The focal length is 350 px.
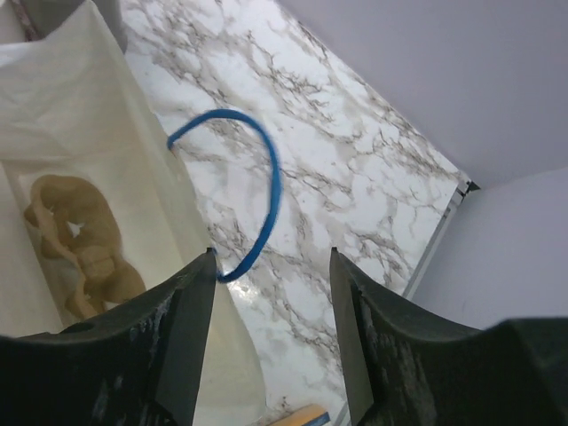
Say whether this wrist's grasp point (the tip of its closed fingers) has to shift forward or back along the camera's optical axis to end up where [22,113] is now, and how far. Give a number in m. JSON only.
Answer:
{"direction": "forward", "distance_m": 0.112}

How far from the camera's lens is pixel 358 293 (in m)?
0.10

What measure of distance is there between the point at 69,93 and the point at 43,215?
6.23 inches

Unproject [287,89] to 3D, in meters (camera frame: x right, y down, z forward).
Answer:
(0.003, -0.206, 0.570)

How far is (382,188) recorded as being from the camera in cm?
60.0

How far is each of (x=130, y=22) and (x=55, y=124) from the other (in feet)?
0.94

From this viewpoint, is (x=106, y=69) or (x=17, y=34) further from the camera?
(x=17, y=34)

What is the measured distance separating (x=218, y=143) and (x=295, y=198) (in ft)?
0.47

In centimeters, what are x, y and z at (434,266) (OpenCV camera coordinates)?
(26.5, 9.3, 62.0)

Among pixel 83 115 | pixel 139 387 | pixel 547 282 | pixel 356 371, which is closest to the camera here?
pixel 139 387

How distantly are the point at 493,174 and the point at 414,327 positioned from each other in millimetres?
675

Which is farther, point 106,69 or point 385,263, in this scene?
point 385,263

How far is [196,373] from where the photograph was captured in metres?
0.12

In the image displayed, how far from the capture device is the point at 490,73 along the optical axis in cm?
48.5

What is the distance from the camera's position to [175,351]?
0.10 m

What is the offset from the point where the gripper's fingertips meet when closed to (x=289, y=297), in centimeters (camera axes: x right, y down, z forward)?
(1.1, 10.3, 36.8)

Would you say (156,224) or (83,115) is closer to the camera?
(83,115)

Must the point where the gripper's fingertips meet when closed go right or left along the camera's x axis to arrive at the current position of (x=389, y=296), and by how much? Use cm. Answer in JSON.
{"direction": "right", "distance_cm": 3.4}

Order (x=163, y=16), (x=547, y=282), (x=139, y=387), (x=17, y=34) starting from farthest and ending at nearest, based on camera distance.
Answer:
(x=163, y=16) > (x=547, y=282) > (x=17, y=34) > (x=139, y=387)

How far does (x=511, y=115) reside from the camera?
52.0 cm

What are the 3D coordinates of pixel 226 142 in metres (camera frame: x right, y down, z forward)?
(-0.089, -0.108, 0.522)

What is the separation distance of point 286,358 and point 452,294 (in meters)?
0.29

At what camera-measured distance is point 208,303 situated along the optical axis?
13.5cm

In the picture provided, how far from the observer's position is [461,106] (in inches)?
21.91

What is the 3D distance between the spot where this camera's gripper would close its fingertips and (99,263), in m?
0.32

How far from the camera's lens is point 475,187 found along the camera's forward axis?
0.69 meters

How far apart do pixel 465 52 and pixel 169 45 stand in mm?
427
